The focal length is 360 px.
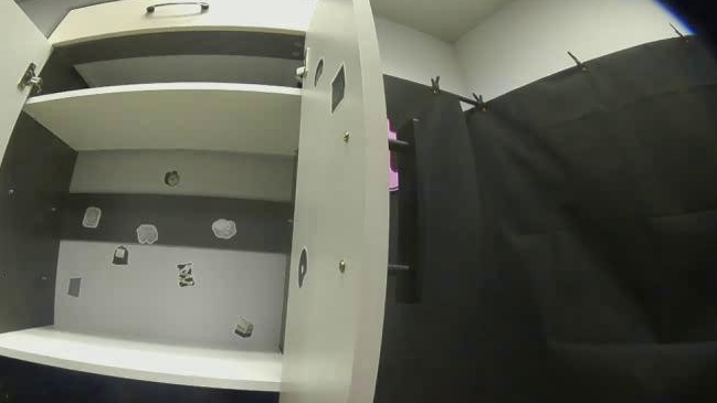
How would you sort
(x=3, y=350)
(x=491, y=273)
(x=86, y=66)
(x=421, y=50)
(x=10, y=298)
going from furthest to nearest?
(x=421, y=50) > (x=491, y=273) > (x=86, y=66) > (x=10, y=298) > (x=3, y=350)

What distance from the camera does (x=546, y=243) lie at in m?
0.962

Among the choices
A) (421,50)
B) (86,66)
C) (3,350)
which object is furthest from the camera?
(421,50)

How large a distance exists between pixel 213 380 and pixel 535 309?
932mm

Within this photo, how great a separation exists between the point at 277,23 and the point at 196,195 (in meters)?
0.421

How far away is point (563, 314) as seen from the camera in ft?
2.754

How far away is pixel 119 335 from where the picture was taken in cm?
49.5

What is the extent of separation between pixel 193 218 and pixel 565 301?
3.210ft

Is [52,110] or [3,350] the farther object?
[52,110]

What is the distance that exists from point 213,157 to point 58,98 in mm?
364

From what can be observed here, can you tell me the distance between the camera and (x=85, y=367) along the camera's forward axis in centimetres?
26.0

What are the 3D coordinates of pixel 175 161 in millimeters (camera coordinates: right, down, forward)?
(-376, -113, 678)

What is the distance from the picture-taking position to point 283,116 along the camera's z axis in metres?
0.577

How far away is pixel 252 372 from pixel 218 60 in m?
0.607

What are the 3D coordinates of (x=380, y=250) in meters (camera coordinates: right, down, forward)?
(0.012, 0.030, 0.194)

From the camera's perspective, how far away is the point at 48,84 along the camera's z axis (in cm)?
42.0

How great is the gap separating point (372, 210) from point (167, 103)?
1.508 feet

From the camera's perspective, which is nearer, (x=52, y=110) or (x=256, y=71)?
(x=52, y=110)

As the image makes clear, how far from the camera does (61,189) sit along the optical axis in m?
0.539

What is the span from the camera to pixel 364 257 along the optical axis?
0.624ft

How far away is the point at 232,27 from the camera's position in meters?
0.503

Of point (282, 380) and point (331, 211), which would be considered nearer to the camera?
point (331, 211)

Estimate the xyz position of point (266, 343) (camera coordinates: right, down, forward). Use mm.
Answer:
(-172, 312, 614)
